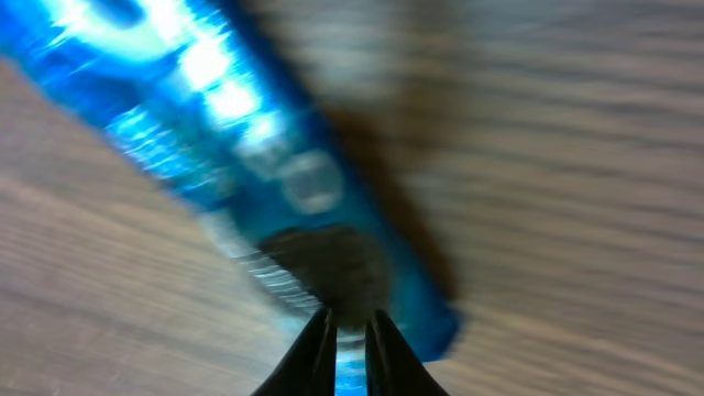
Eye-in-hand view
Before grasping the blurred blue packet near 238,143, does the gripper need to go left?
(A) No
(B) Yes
(B) Yes

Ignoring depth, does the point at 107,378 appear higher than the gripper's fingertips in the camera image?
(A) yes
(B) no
(B) no

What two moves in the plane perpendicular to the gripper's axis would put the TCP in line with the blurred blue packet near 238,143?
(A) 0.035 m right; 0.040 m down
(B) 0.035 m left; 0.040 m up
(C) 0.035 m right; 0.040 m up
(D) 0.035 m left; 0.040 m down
(B) 0.035 m left; 0.040 m up

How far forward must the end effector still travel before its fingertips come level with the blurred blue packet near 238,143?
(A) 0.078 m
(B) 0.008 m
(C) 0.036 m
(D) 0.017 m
(C) 0.036 m

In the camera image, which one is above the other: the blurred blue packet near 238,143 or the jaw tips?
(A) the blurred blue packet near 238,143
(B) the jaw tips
(A) the blurred blue packet near 238,143

